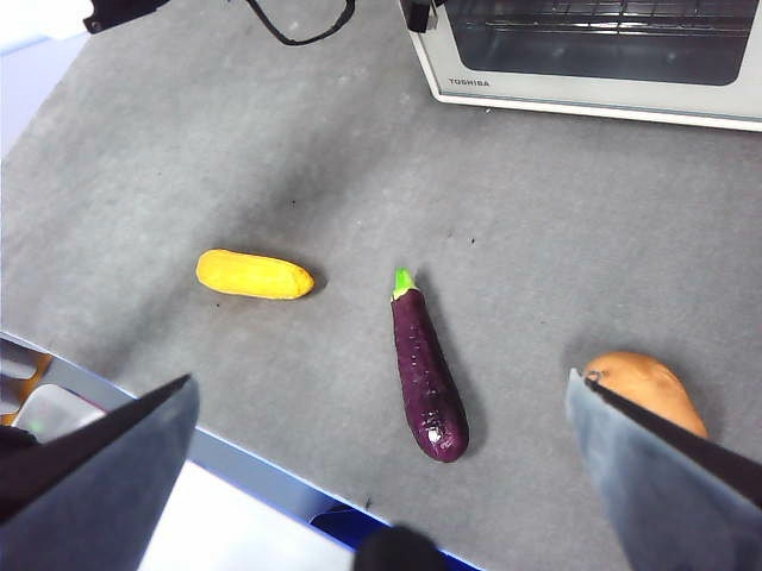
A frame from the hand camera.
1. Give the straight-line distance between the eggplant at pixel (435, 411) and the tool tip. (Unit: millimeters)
285
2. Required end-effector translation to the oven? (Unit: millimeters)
right 216, up 83, forward 320
